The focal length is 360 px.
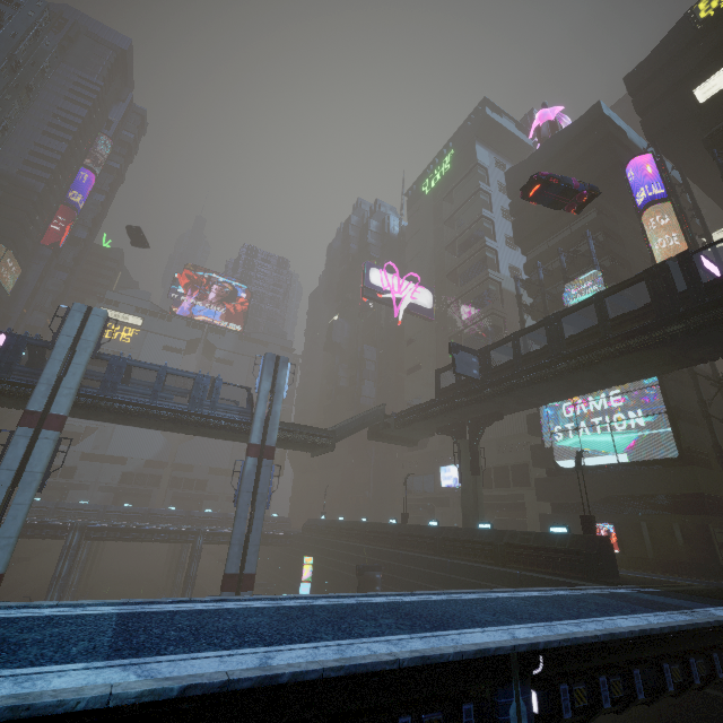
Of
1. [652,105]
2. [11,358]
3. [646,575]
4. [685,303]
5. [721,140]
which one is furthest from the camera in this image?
[652,105]

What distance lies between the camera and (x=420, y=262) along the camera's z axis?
70.4m

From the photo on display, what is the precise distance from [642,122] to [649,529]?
3432 cm

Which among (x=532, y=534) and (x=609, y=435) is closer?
(x=532, y=534)

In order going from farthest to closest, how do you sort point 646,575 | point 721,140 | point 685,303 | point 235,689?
point 721,140, point 646,575, point 685,303, point 235,689

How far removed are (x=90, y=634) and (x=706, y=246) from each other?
25816 millimetres

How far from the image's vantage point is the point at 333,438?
3322cm

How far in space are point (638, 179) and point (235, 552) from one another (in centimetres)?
4878

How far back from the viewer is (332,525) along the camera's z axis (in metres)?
44.2

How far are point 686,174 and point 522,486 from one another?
113ft

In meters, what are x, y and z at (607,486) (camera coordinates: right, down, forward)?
(18.86, 9.58, 27.75)

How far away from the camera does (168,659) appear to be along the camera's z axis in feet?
16.2

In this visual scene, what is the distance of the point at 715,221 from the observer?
65.6 metres

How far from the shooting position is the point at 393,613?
325 inches

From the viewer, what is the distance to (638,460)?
2609 centimetres

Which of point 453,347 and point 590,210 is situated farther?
point 590,210

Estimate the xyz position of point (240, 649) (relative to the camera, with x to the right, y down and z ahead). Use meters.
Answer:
(-1.85, 4.37, 5.49)

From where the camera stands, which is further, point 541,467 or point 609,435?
point 541,467

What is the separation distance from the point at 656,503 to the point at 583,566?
40.2 ft

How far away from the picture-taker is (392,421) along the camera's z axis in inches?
1454

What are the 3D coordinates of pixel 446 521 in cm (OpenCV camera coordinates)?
(1121, 2102, 4753)

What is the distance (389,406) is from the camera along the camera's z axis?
231 ft

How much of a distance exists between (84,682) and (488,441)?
44.5 metres
